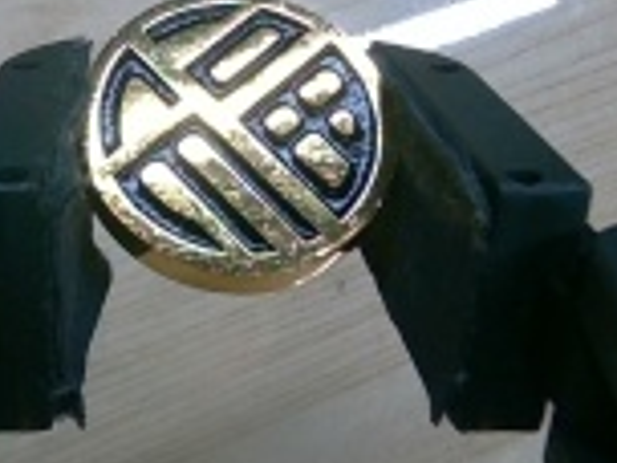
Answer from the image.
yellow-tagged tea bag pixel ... Yellow-tagged tea bag not found
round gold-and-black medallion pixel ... 237,140
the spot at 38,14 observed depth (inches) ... 6.9
